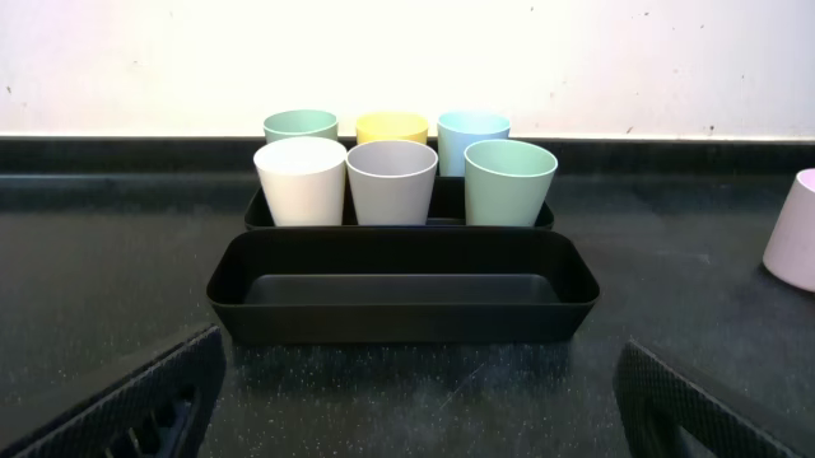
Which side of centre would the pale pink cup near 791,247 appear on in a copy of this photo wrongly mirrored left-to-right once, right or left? left
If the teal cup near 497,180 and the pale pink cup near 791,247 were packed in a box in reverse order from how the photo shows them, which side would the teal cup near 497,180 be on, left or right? right
